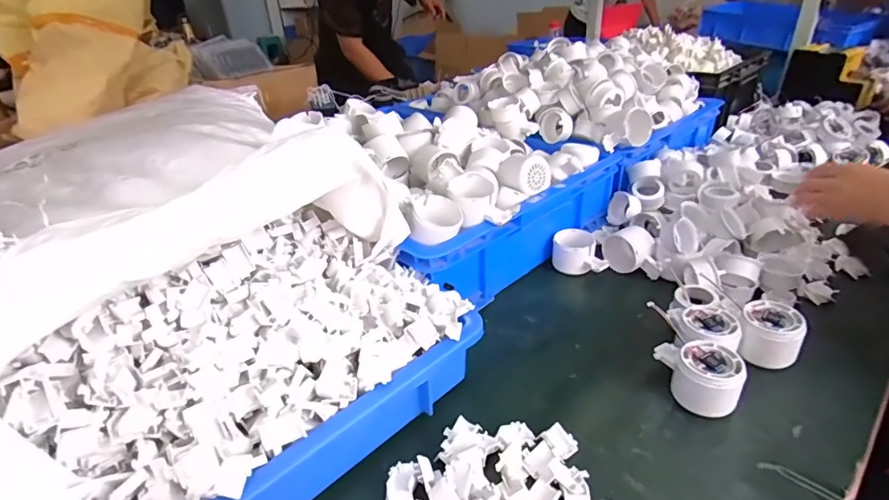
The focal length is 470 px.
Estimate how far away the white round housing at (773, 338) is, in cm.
50.5
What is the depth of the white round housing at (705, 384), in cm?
46.9
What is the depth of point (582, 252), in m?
0.66
